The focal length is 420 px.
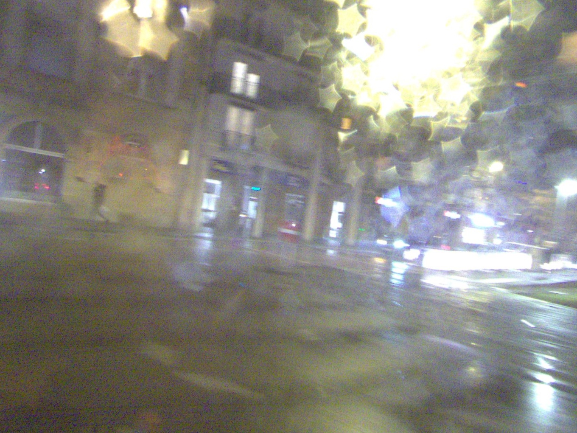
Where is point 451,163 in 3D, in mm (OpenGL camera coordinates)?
(13691, 4300, -35018)

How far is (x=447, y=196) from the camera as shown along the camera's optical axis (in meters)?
32.6

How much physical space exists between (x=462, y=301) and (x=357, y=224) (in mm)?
25077

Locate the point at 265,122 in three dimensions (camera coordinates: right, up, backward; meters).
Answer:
(-1.27, 5.13, -23.68)

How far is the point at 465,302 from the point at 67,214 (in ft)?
53.3

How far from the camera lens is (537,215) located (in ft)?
136

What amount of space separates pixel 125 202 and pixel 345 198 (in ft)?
58.6

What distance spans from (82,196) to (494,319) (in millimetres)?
16892

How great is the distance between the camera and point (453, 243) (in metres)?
41.4

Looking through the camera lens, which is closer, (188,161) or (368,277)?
(368,277)

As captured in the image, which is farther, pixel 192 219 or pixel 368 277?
pixel 192 219

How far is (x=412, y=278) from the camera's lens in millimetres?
13293

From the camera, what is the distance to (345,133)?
27.2m

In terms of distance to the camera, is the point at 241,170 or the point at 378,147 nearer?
the point at 241,170

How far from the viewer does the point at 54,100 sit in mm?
17267

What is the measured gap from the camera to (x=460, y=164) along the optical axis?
36.7 metres

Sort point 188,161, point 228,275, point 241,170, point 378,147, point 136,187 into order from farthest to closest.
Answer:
point 378,147, point 241,170, point 188,161, point 136,187, point 228,275

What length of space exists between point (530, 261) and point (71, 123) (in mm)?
22479

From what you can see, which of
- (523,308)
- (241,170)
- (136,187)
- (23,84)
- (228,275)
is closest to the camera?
(228,275)

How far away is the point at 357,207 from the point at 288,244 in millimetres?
17957

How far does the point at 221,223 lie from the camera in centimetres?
2700

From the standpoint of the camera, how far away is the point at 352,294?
29.2ft

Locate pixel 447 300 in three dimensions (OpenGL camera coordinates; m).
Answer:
(3.75, -1.91, -9.87)
